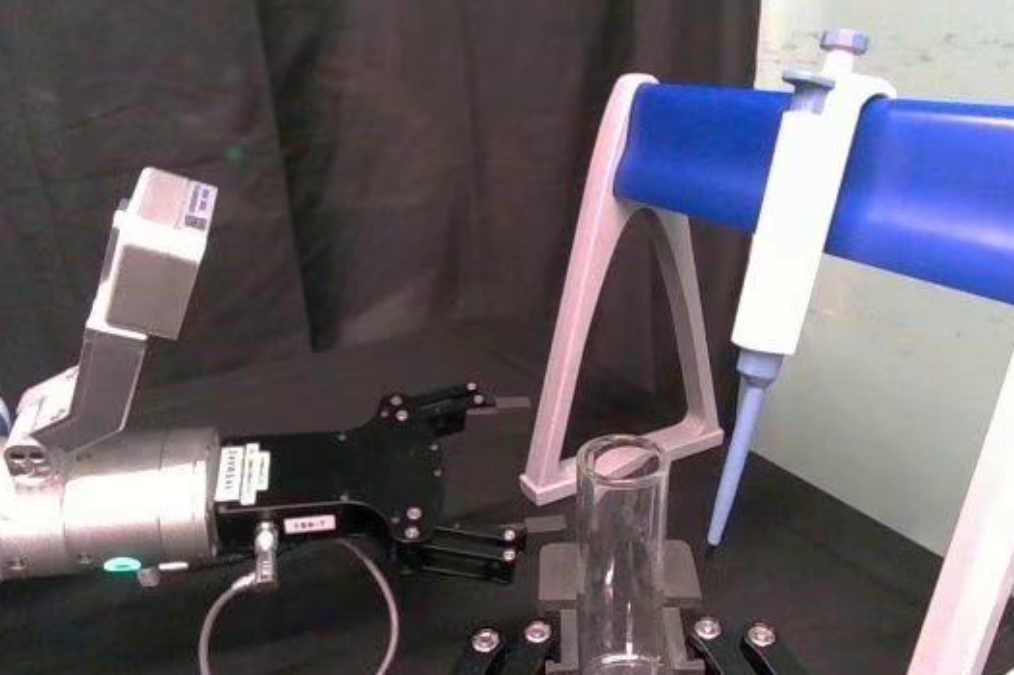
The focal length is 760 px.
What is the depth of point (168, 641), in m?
0.399
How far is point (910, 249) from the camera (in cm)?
30.1
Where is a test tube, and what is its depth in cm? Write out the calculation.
Location: (621, 467)
Endpoints: (578, 579), (661, 578)
Span in the image = sqrt((661 - 578)**2 + (579 - 578)**2) = 83 px
True span ~ 1.5 cm
Distance from the camera = focal length * true span / span in the image = 760 * 1.5 / 83 = 13.7 cm
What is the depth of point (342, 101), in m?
0.683
